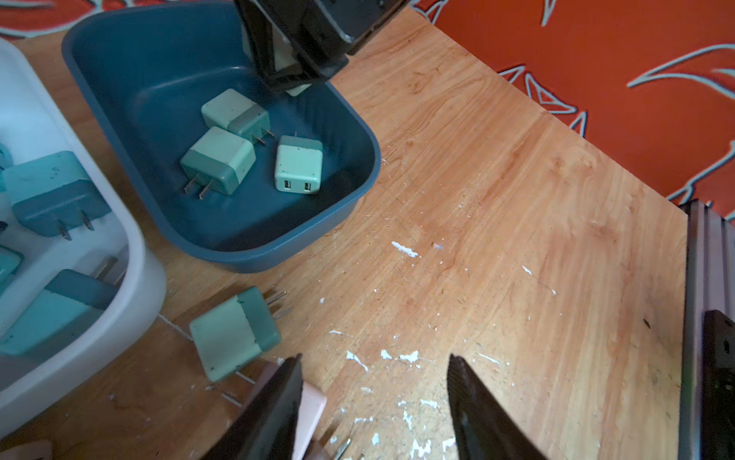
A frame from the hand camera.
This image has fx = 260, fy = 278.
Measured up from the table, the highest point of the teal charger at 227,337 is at 2.7 centimeters.
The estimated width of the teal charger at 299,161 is 4.0 centimeters.
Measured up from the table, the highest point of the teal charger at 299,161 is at 3.2 centimeters.
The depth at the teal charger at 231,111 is 24.1 centimeters.
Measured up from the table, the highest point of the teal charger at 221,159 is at 3.1 centimeters.
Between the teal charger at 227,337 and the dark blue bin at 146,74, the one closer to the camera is the teal charger.
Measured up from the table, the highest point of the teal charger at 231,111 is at 3.1 centimeters.
